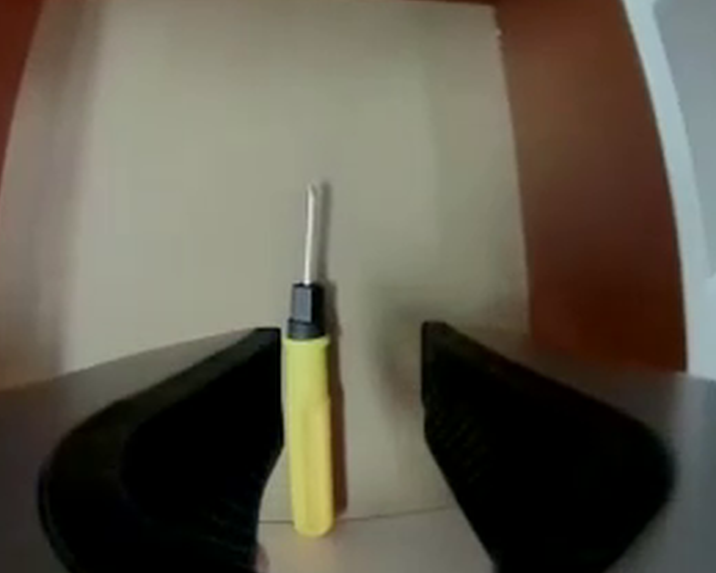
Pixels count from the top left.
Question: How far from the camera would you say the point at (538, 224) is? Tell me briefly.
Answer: About 7.5 inches from the camera.

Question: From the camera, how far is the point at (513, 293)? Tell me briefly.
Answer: Estimated at 8.2 inches.

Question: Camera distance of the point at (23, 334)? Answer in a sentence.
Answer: It's about 7.0 inches away.

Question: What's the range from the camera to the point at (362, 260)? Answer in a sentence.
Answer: It's 7.7 inches away.

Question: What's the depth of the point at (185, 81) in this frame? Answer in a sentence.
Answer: The depth is 7.0 inches.

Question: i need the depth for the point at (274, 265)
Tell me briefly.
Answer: Maybe 7.5 inches.

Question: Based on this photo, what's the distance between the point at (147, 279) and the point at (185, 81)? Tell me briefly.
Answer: Looks like 3.9 inches.

